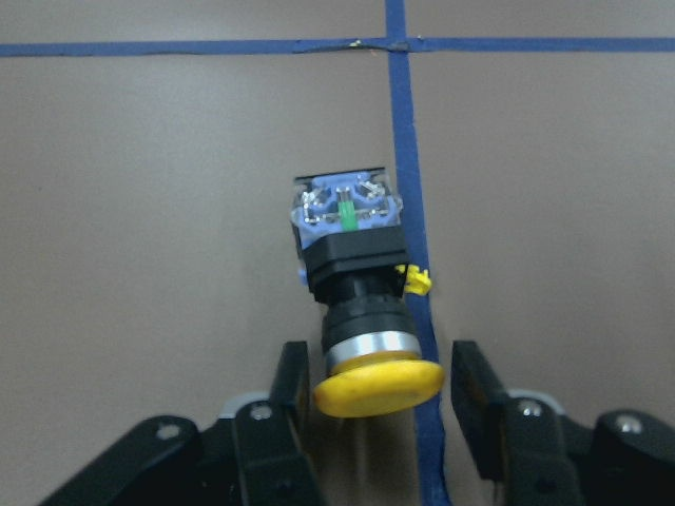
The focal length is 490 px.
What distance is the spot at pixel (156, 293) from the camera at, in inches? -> 7
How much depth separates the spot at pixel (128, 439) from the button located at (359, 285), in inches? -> 2
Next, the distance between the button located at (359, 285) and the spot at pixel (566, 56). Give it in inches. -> 7
